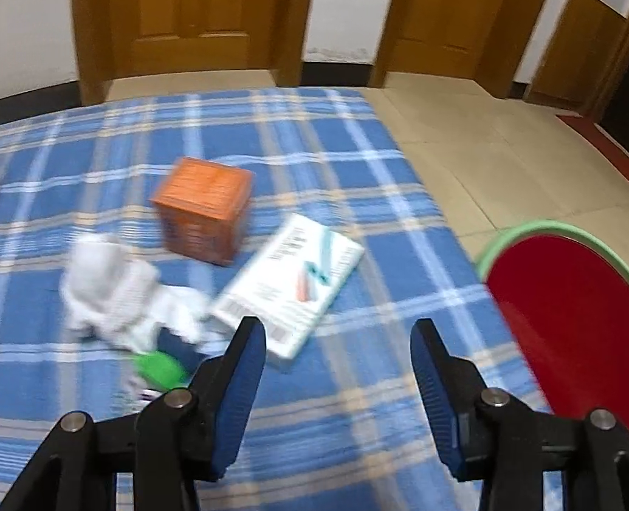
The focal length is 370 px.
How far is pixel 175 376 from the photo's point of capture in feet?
0.55

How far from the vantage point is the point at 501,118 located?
68.97 inches

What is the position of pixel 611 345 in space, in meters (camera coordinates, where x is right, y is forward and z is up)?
(0.334, 0.318, -0.111)

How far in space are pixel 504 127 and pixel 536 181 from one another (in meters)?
0.45

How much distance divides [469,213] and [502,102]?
122.9 centimetres

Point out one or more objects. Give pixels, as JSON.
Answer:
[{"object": "bench", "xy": [44, 435]}]

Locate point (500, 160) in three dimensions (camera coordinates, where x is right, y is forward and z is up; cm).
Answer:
(81.2, 145.3, 41.2)

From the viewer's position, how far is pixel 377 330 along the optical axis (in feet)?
0.70

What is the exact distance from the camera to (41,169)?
0.856ft

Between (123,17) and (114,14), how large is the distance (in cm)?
4.7

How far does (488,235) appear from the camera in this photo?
44.02 inches

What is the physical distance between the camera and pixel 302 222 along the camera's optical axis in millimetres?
234

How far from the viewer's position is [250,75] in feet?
5.25

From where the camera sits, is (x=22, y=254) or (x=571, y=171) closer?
(x=22, y=254)

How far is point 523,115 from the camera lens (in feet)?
6.04

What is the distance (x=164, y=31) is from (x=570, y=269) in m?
1.75

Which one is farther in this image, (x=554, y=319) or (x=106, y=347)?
(x=554, y=319)

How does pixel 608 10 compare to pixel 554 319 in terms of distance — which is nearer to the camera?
pixel 554 319
